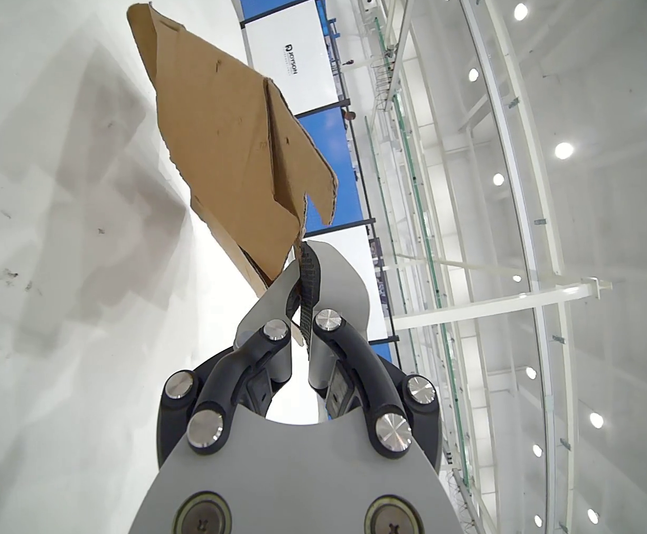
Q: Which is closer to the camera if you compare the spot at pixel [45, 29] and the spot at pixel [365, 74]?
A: The spot at pixel [45, 29].
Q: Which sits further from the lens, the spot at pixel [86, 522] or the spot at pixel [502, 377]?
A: The spot at pixel [502, 377].
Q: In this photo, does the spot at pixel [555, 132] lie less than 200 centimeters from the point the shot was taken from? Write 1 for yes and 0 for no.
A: 0
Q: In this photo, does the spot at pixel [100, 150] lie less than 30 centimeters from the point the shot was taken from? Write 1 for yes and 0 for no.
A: 1
